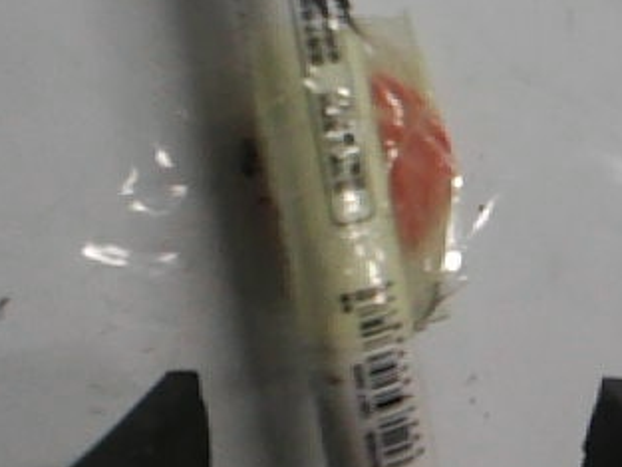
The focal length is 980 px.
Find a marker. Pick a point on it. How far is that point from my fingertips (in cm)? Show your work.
Where the fingertips would meet: pixel (401, 443), depth ≈ 11.6 cm
Marker: pixel (295, 26), depth ≈ 12.9 cm
Forward = object depth − fingertip depth = 12.9 − 11.6 = 1.3 cm
Right of the fingertips ≈ -1.4 cm
Down from the fingertips ≈ -5.1 cm
Distance = √(forward² + right² + down²) = √(1.3² + (-1.4)² + (-5.1)²) = 5.4 cm
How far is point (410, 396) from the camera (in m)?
0.131
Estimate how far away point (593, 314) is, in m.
0.167
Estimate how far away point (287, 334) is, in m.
0.149
